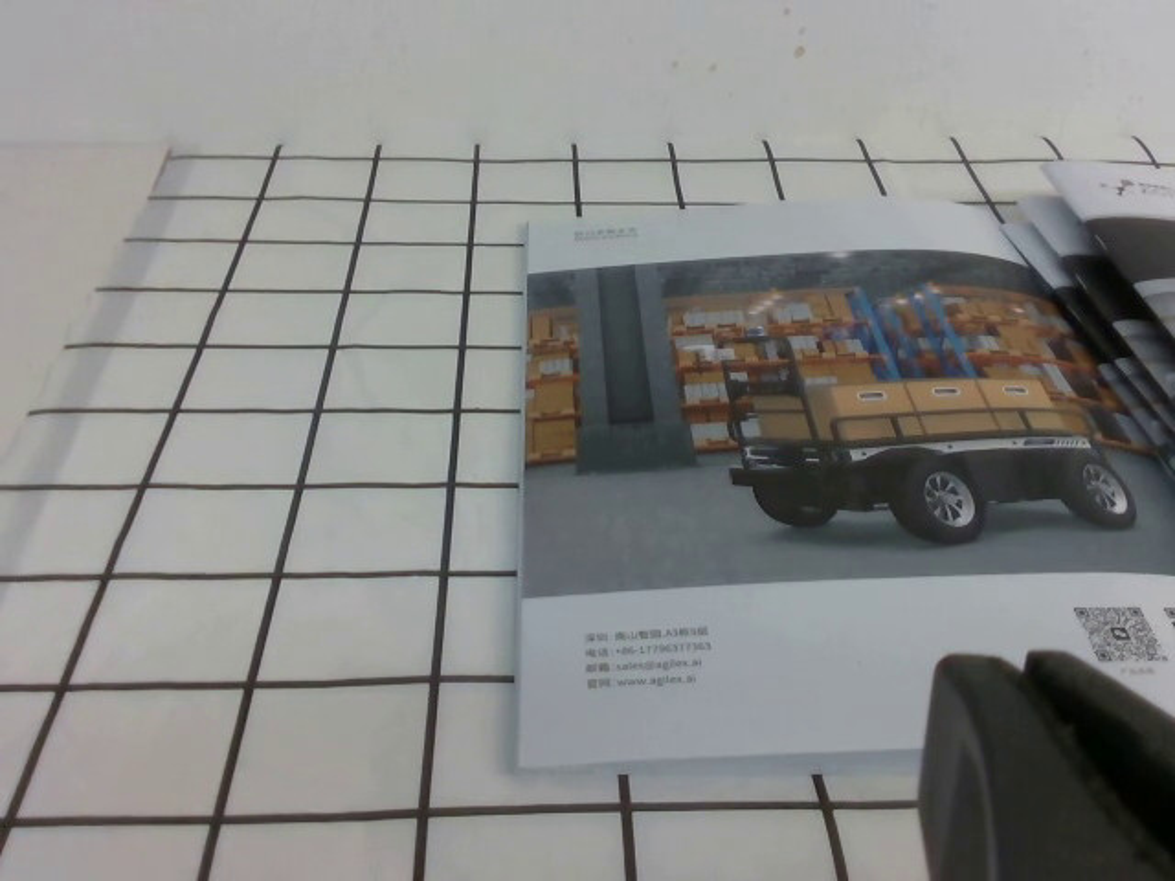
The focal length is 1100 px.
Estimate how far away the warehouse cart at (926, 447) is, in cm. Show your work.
Physical size ≈ 12.1 cm
Edges: (727, 424), (1112, 470)
Size in pixels = √((1112 - 727)² + (470 - 424)²) = 388 px
Depth = focal length · physical size / size in pixels = 1100 · 12.1 / 388 = 34.3 cm
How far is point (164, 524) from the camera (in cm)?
34.6
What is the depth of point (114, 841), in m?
0.264
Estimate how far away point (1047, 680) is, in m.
0.102
